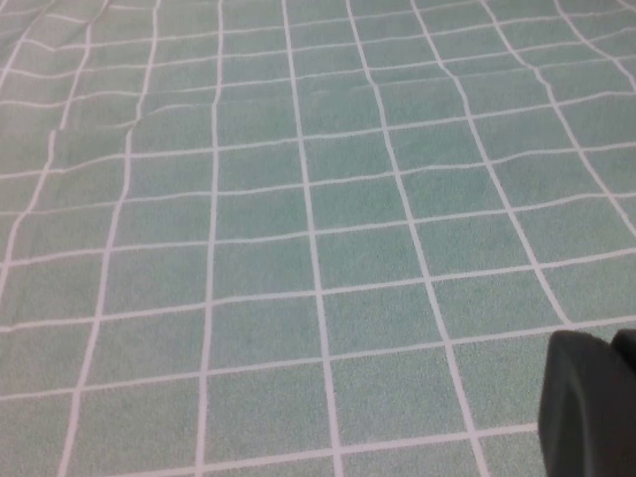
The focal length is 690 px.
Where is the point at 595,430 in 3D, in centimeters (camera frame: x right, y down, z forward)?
(3.1, 2.1, 7.7)

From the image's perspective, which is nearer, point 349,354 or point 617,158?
point 349,354

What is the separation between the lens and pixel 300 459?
0.798 ft

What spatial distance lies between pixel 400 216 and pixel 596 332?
0.336 ft

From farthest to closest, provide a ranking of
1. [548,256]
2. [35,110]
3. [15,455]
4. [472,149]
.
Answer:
1. [35,110]
2. [472,149]
3. [548,256]
4. [15,455]

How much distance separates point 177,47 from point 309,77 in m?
0.102

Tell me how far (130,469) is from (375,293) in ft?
0.386

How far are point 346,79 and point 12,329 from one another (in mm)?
237

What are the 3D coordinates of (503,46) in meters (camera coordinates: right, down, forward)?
(0.119, -0.123, 0.445)

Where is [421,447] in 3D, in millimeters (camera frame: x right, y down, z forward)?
(36, 73, 242)

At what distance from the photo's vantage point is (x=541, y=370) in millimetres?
261

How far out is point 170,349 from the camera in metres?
0.283

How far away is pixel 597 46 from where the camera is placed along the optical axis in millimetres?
436

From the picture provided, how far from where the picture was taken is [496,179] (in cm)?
34.5

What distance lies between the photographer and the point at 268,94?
0.420 m

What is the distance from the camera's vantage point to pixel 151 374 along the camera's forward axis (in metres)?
0.276

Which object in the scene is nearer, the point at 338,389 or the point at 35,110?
the point at 338,389

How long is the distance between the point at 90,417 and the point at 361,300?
0.115 meters

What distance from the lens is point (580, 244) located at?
308mm

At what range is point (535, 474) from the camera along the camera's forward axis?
231mm

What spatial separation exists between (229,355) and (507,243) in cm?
13.3

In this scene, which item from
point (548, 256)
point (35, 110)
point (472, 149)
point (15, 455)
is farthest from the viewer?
point (35, 110)
